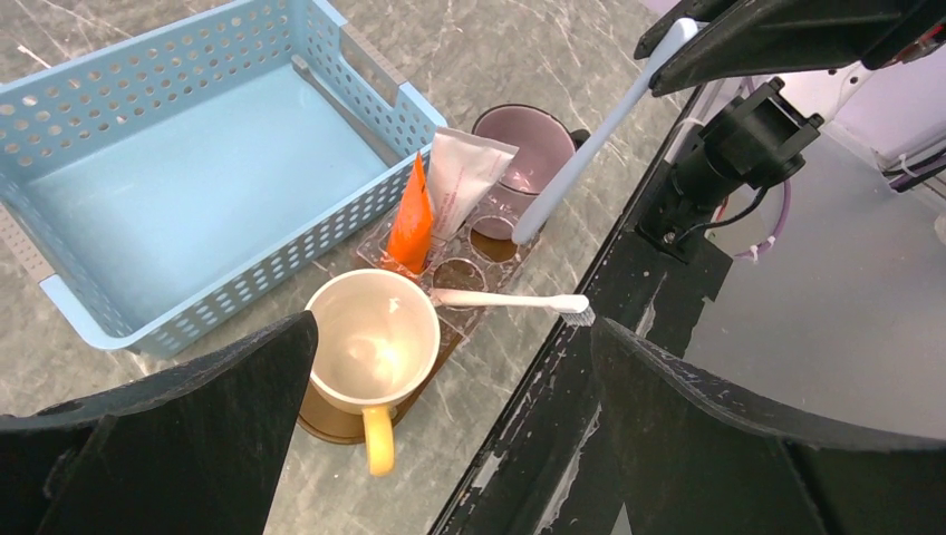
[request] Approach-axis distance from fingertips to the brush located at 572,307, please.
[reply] 6.2 centimetres
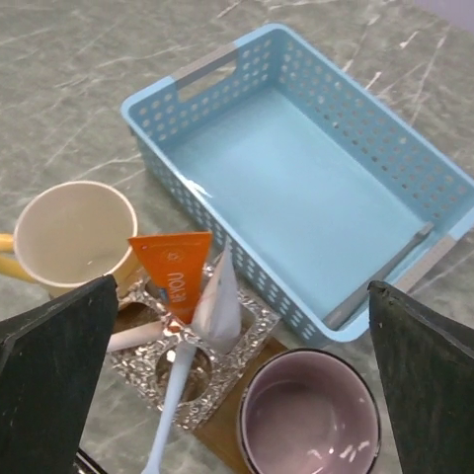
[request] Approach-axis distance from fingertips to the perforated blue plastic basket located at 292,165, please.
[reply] 28.9 centimetres
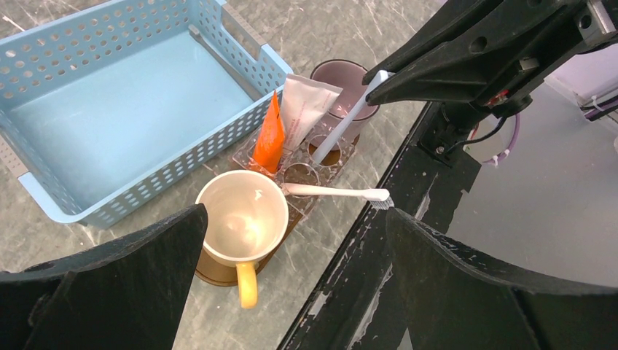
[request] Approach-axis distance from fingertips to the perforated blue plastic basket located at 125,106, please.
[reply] 24.8 centimetres
